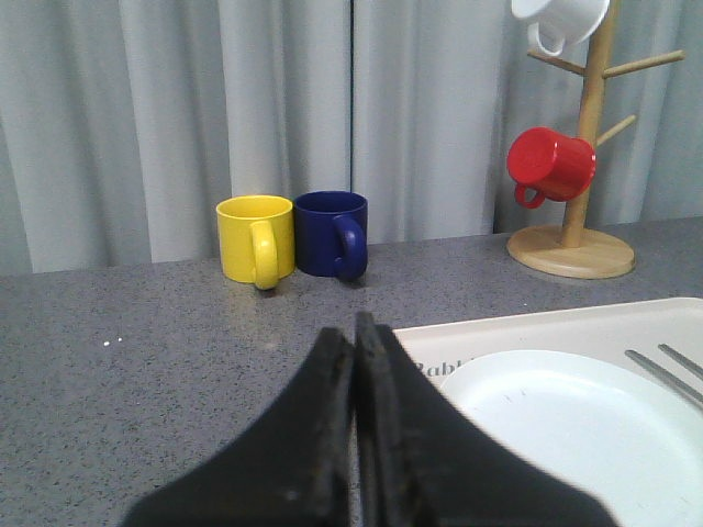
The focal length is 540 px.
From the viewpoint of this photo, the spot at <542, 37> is 55.4 cm away.
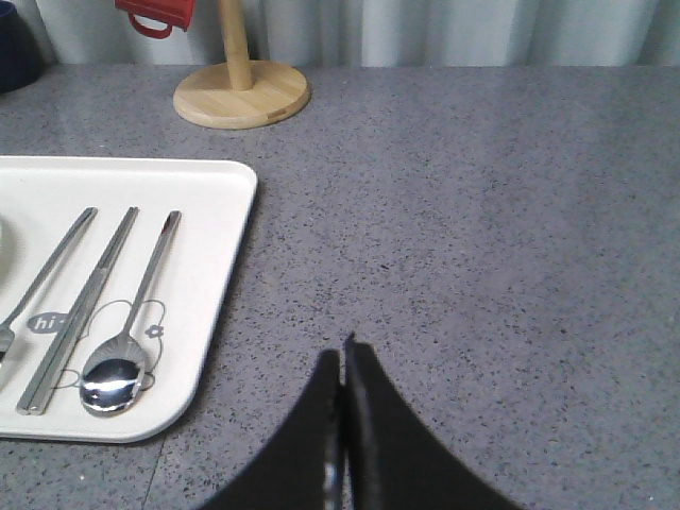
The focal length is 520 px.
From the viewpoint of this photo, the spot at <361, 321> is 34.9 cm away.
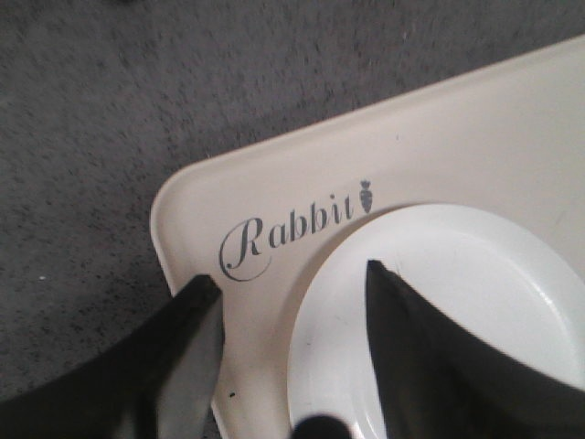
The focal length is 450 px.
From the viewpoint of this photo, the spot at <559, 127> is 30.1 cm away.
